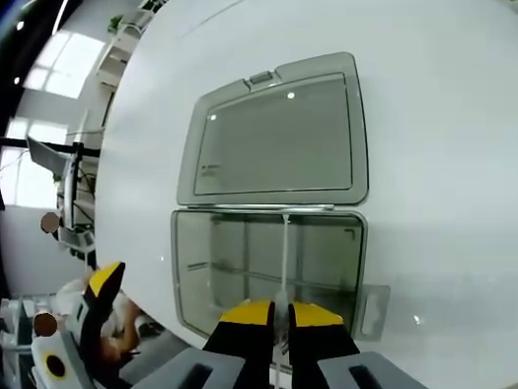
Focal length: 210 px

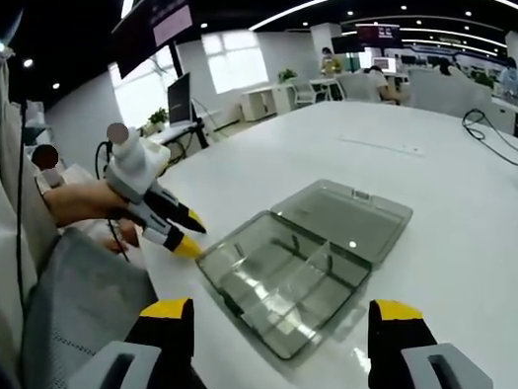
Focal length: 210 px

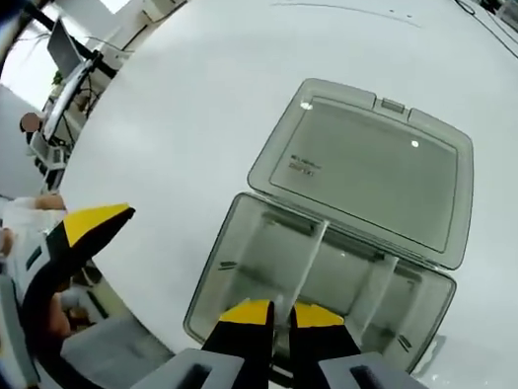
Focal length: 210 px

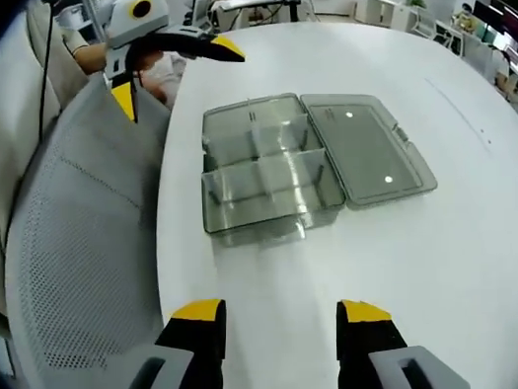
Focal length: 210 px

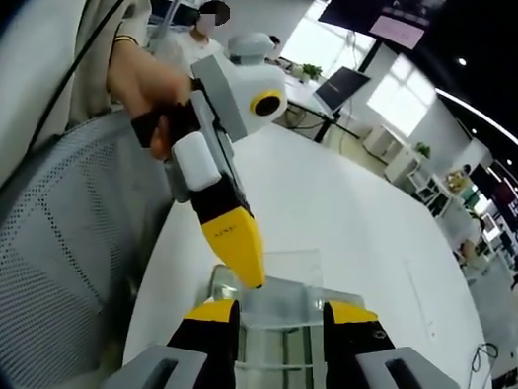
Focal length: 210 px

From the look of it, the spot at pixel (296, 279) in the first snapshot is 15.9 centimetres from the camera.
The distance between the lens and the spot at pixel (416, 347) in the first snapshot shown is 9.4 centimetres.
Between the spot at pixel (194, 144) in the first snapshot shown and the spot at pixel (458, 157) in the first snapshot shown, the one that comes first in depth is the spot at pixel (458, 157) in the first snapshot shown.
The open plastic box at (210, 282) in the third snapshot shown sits 14.0 centimetres from the camera.
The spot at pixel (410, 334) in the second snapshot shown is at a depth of 7.3 centimetres.
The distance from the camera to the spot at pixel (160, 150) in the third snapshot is 25.0 centimetres.
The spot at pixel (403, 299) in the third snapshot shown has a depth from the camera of 12.0 centimetres.
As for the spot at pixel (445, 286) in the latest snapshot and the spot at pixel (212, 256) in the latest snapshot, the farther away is the spot at pixel (445, 286) in the latest snapshot.
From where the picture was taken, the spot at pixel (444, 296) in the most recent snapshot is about 40.2 centimetres away.
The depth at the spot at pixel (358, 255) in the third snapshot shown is 14.4 centimetres.
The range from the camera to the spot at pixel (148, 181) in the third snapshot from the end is 24.3 centimetres.
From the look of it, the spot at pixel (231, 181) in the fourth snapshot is 19.4 centimetres from the camera.
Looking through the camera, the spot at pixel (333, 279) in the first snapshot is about 14.2 centimetres away.
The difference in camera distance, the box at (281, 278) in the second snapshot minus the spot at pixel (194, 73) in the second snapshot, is -389.9 centimetres.
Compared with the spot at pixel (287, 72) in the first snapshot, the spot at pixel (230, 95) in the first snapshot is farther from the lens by 3.4 centimetres.
